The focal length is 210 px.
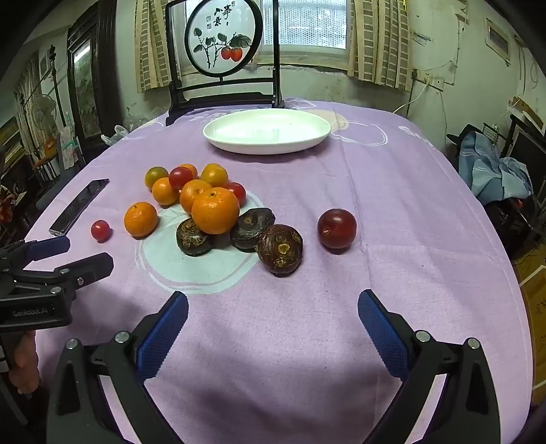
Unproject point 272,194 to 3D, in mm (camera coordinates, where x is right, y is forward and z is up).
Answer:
(-2, 264, 49)

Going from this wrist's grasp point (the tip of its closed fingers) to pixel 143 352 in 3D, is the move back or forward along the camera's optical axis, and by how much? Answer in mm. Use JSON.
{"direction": "back", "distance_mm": 71}

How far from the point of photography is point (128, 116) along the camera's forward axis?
1.162 m

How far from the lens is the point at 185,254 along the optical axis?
0.201 meters

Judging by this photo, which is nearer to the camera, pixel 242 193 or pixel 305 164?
pixel 242 193

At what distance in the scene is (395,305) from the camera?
0.154 meters

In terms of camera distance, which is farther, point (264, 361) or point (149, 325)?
point (264, 361)

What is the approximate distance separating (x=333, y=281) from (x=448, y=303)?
0.124m

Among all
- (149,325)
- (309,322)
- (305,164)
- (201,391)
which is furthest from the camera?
(305,164)

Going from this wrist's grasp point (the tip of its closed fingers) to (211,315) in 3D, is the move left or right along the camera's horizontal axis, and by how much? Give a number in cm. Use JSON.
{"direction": "left", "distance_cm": 5.2}

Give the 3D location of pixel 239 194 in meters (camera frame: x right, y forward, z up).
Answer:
(-0.041, 0.239, 0.045)

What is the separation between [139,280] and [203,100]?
23.95 inches

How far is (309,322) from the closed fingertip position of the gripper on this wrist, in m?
0.048

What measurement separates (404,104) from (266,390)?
4.088 ft

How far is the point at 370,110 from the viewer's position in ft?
1.786

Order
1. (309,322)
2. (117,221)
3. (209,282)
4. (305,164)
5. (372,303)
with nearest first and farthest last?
(372,303) < (309,322) < (209,282) < (117,221) < (305,164)

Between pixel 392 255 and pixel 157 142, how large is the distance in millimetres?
524

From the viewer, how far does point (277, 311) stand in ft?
0.528

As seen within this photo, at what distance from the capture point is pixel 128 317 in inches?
5.85

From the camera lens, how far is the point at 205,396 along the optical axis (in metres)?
0.110

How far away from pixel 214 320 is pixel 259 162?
0.251 meters

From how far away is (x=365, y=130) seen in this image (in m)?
0.418

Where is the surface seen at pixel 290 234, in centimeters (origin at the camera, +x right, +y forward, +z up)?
(1.4, 18.3, -0.1)

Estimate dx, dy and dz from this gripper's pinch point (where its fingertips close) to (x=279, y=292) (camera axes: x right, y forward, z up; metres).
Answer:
(0.003, 0.043, -0.014)

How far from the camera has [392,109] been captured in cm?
91.2

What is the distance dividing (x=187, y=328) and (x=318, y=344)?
0.342ft

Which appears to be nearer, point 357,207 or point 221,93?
point 357,207
